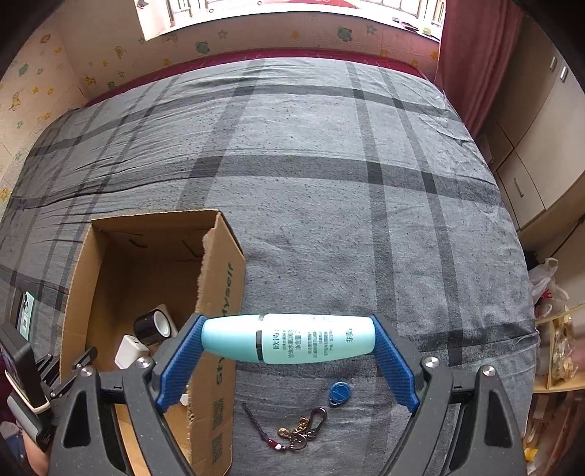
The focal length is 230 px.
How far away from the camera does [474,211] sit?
33.0 cm

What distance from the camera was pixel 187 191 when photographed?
14.38 inches

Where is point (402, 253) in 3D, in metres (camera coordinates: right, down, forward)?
(0.169, -0.001, 0.305)

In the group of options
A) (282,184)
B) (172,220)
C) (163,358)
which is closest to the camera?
(163,358)

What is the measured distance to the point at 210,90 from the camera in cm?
50.8

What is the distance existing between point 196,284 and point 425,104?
2.444 feet

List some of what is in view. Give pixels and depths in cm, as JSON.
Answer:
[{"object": "pale turquoise bottle", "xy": [289, 339], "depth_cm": 10.1}, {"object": "blue round tag", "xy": [339, 394], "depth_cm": 23.4}]

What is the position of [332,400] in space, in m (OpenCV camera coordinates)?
(0.054, 0.180, 0.233)

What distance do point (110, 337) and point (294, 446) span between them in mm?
310

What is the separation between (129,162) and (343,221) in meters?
0.52

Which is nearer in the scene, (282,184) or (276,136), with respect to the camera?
(282,184)

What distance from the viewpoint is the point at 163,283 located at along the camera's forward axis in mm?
300

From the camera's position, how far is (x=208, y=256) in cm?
18.6

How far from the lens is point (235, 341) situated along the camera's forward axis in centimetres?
10.2

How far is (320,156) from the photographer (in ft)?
1.26

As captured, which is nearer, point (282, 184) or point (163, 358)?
point (163, 358)

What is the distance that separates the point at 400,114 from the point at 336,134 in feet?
0.75

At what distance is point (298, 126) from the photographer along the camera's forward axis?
1.395ft
